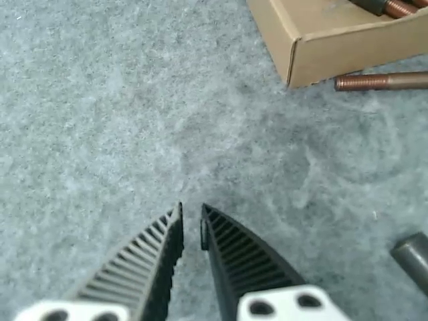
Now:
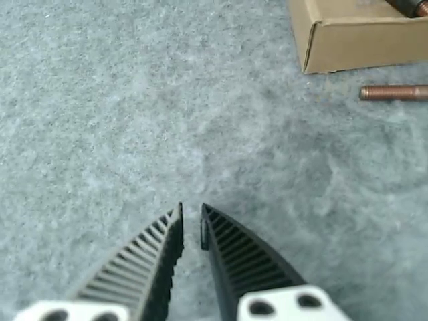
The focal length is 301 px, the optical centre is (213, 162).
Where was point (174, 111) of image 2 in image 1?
[151, 109]
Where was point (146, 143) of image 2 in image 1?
[124, 143]
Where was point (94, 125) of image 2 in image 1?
[71, 127]
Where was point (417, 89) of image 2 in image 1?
[390, 78]
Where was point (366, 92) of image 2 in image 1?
[341, 83]
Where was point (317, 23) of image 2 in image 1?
moved
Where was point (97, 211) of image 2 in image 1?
[77, 214]
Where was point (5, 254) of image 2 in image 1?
out of view
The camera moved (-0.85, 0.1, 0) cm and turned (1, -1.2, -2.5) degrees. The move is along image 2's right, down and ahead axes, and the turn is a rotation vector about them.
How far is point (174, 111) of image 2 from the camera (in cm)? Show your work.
In image 1: (151, 109)
Lens distortion: small
Corrected for the turn = (151, 109) rotated by (-1, 1.2, 2.5) degrees = (160, 112)
Parallax in x = 160 - 174 = -14 px
Pixels from centre = 160 - 213 = -53 px
Depth = (focal length * move right - pixels from centre * move ahead) / parallax = (301 * (-0.85) - (-53) * 0) / (-14) = (-255.85 - 0) / (-14) = -255.85 / (-14) = 18.3 cm
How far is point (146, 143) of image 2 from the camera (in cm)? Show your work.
In image 1: (124, 143)
Lens distortion: small
Corrected for the turn = (124, 143) rotated by (-1, 1.2, 2.5) degrees = (132, 145)
Parallax in x = 132 - 146 = -14 px
Pixels from centre = 132 - 213 = -81 px
Depth = (focal length * move right - pixels from centre * move ahead) / parallax = (301 * (-0.85) - (-81) * 0) / (-14) = (-255.85 - 0) / (-14) = -255.85 / (-14) = 18.3 cm
